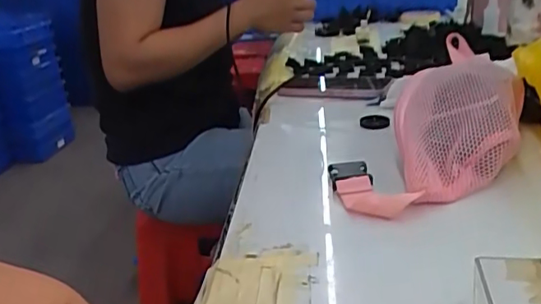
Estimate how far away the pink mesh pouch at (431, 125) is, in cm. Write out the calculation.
Endpoints: (487, 54), (370, 215)
Real size ≈ 19.7 cm
Apparent size = √((487 − 370)² + (215 − 54)²) = 199 px
Focal length ≈ 540 px
Depth = focal length × real size / apparent size = 540 × 19.7 / 199 = 53.5 cm
